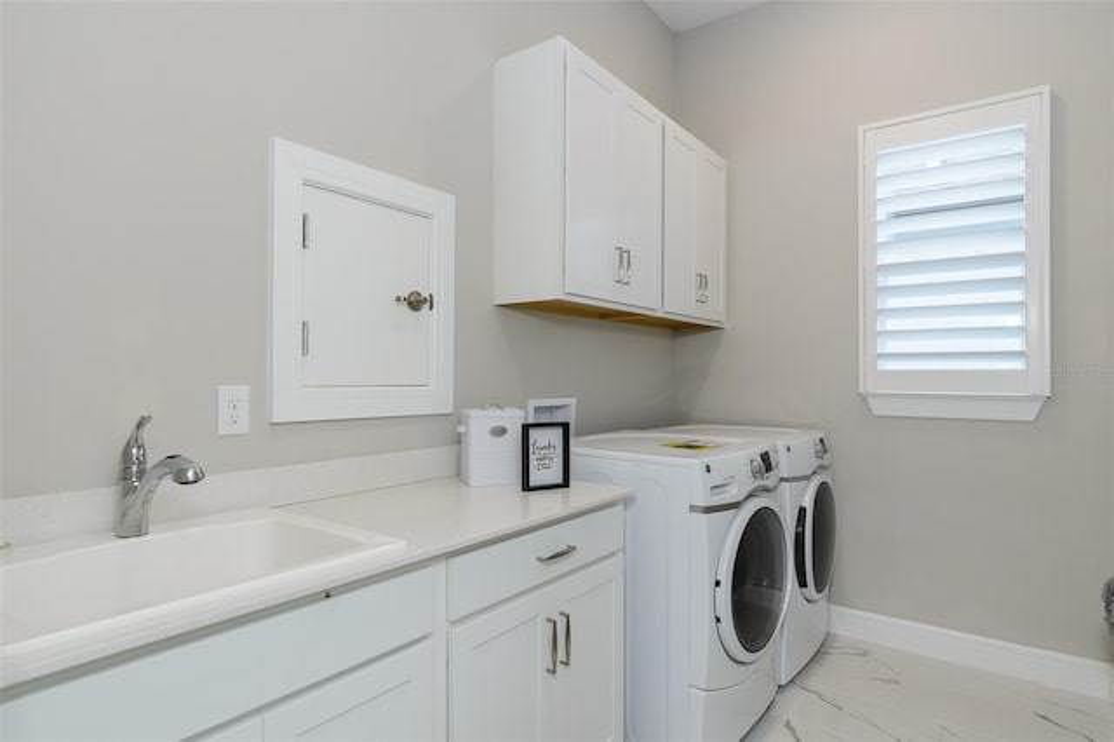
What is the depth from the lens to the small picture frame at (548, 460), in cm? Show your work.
Edge pixels: (545, 421), (545, 490)
Real size across the view ~ 19.7 cm
Size in pixels = 490 - 421 = 69 px
Focal length ~ 630 px
Distance from the camera = focal length * real size / size in pixels = 630 * 19.7 / 69 = 179.9 cm
